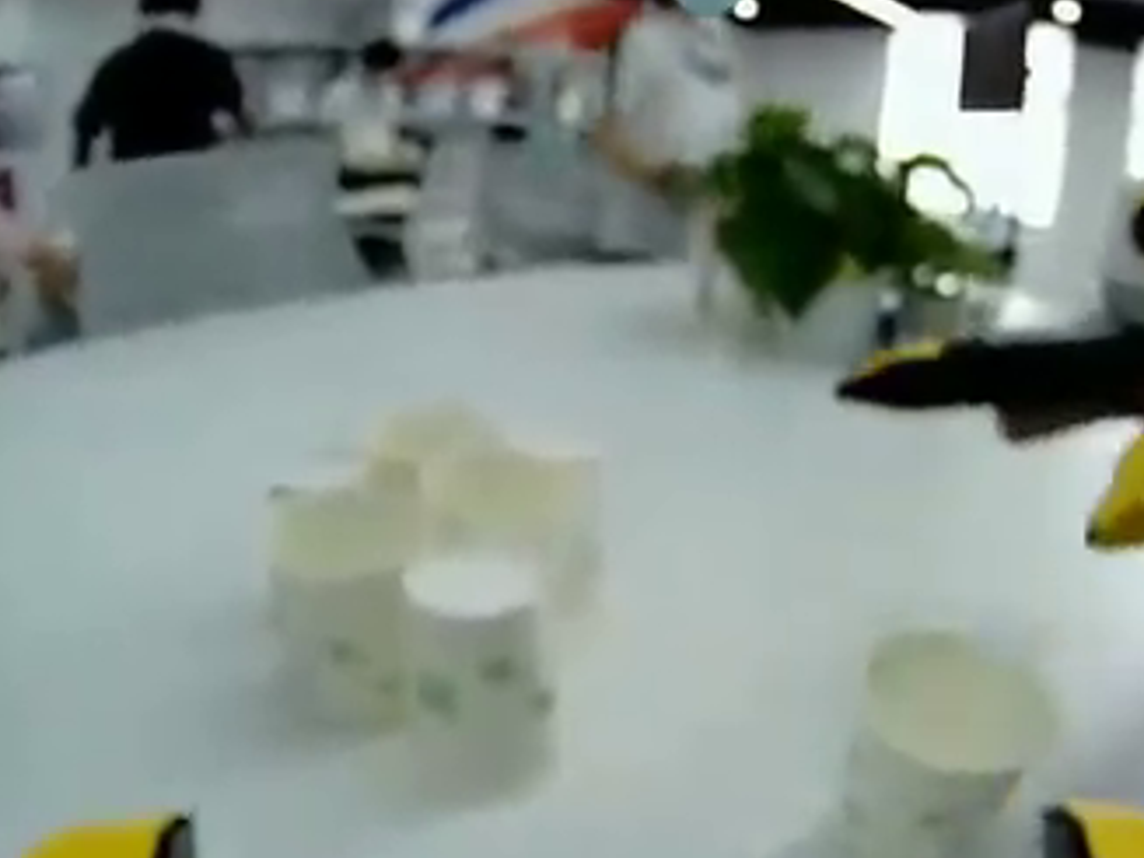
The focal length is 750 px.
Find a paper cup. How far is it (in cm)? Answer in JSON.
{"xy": [481, 702], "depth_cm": 25.5}
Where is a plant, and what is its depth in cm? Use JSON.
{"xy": [816, 211], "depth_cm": 74.8}
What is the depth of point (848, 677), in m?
0.349
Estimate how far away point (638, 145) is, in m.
1.506
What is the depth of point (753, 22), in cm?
543.2
